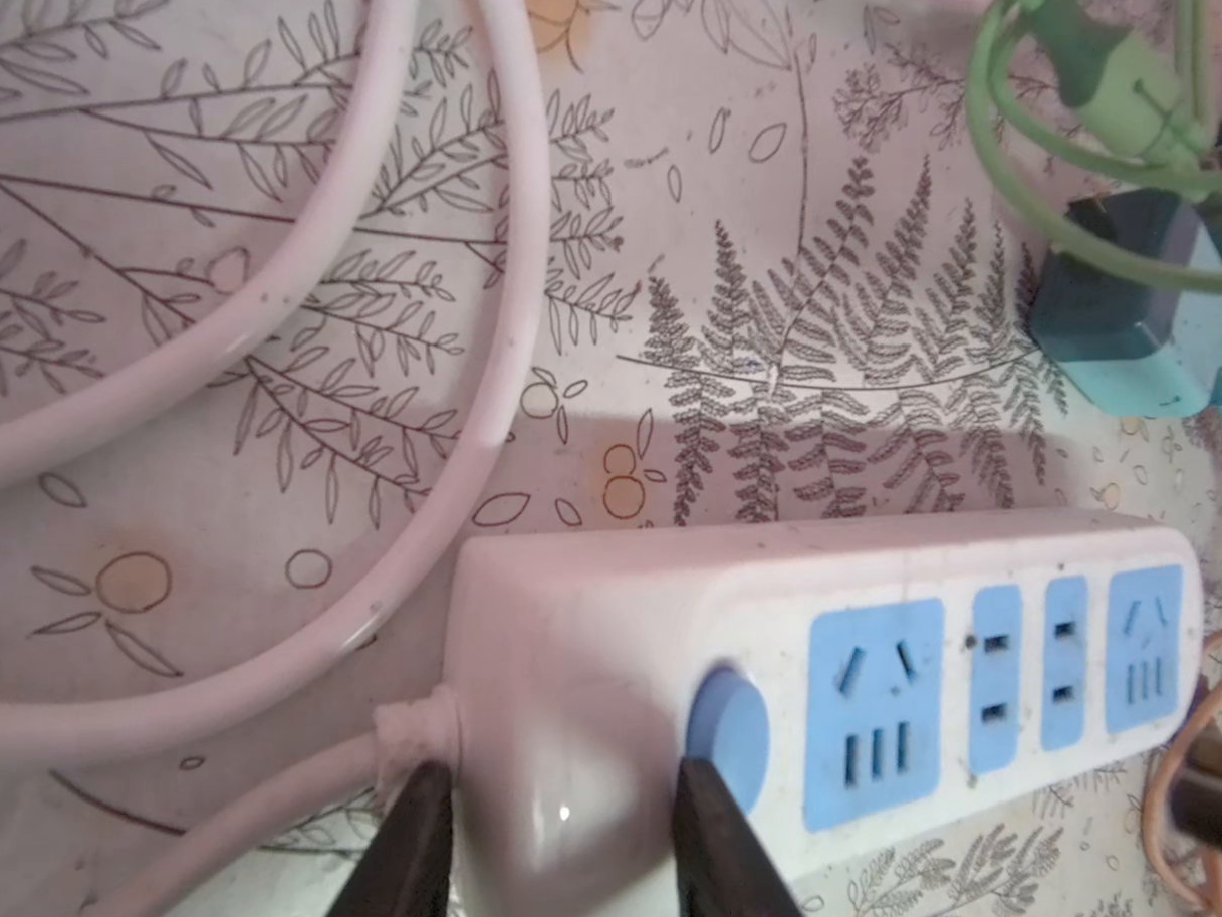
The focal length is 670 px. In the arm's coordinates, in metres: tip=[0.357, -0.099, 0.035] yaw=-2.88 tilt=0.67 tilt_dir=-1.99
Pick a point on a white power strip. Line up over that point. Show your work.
White power strip: at (572, 615)
Spot straight below the gripper: (572, 784)
Offset right in the picture: about -0.007 m
Offset up in the picture: about 0.026 m
Picture right, in the arm's axes = (cos(yaw), sin(yaw)) = (cos(-2.88), sin(-2.88)) = (-0.966, -0.259)
Picture up, in the arm's axes = (-sin(yaw), cos(yaw)) = (0.259, -0.966)
Move = offset right * picture right + offset up * picture up = -0.007 * (-0.966, -0.259) + 0.026 * (0.259, -0.966) = (0.013, -0.023) m
New position = tip + move = (0.357, -0.099) + (0.013, -0.023) = (0.370, -0.122) m
Length of the move = sqrt(0.013^2 + (-0.023)^2) = 0.026 m
Lined up to begin with (within 0.02 m)? 0.026 >= 0.02, so no
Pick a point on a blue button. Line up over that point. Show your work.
Blue button: at (726, 732)
Spot straight below the gripper: (572, 784)
Offset right in the picture: about 0.014 m
Offset up in the picture: about 0.010 m
Picture right, in the arm's axes = (cos(yaw), sin(yaw)) = (cos(-2.88), sin(-2.88)) = (-0.966, -0.259)
Picture up, in the arm's axes = (-sin(yaw), cos(yaw)) = (0.259, -0.966)
Move = offset right * picture right + offset up * picture up = 0.014 * (-0.966, -0.259) + 0.010 * (0.259, -0.966) = (-0.011, -0.013) m
New position = tip + move = (0.357, -0.099) + (-0.011, -0.013) = (0.346, -0.112) m
Length of the move = sqrt((-0.011)^2 + (-0.013)^2) = 0.017 m
Lined up to begin with (within 0.02 m)? 0.017 < 0.02, so yes
